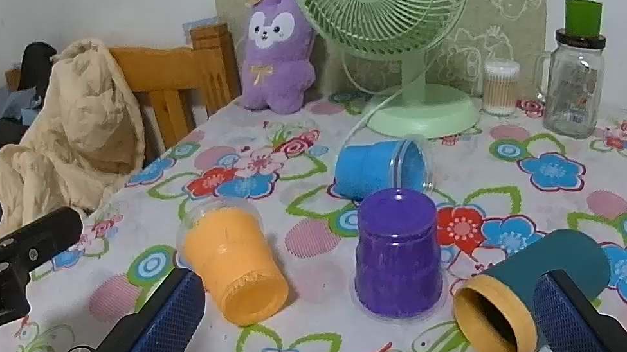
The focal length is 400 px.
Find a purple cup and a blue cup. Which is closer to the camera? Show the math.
Purple cup: at (397, 246), depth: about 24.5 cm
Blue cup: at (387, 164), depth: about 36.1 cm
Compare the depths: 24.5 < 36.1
Closer: purple cup
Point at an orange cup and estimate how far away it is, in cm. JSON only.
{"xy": [226, 248], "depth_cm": 26.8}
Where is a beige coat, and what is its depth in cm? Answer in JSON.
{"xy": [83, 144], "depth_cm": 65.1}
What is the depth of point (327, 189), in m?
0.437
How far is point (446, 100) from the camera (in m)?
0.585
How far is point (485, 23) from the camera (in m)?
0.602
